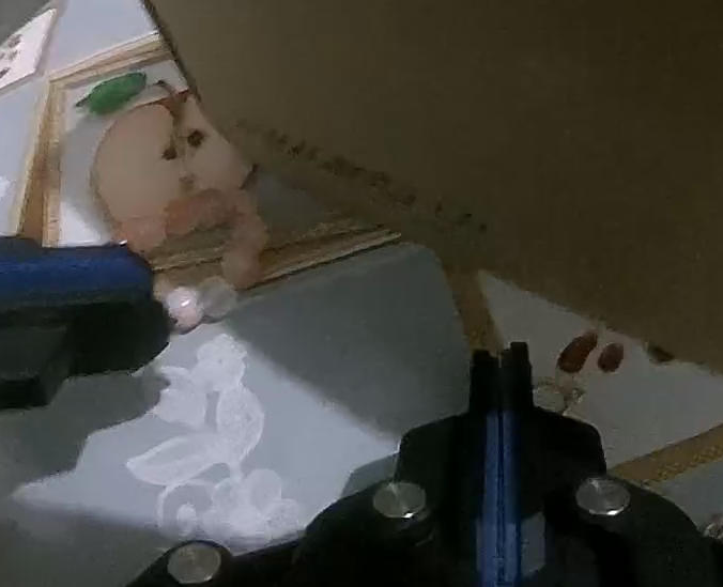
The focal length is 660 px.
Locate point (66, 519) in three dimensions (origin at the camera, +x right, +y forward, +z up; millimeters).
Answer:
(-74, 143, -55)

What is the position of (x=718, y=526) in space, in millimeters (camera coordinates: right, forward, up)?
(63, 104, -46)

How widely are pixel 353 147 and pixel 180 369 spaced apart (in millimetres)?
68

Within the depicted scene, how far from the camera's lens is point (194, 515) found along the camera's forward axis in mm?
136

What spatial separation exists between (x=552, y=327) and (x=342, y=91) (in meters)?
0.065

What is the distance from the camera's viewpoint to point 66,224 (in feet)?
0.645

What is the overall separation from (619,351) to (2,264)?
0.395 feet

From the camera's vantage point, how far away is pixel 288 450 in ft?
0.452

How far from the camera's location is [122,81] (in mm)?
229

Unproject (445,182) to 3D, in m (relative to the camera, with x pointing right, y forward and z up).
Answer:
(0.015, 0.121, 0.021)

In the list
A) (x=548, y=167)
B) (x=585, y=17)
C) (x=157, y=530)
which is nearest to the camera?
(x=585, y=17)

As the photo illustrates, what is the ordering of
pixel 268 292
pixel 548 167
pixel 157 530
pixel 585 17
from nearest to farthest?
pixel 585 17 → pixel 548 167 → pixel 157 530 → pixel 268 292

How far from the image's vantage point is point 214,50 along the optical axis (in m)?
0.138

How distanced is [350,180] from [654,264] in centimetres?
7.3

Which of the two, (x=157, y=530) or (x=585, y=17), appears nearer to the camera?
(x=585, y=17)

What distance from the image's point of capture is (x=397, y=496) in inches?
3.32

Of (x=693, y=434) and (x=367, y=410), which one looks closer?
(x=693, y=434)

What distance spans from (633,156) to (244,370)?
101 mm

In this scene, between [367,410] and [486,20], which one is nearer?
[486,20]

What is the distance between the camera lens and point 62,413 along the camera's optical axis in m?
0.159

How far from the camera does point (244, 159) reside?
187 millimetres

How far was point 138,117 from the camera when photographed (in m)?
0.214

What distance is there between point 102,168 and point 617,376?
0.170 metres
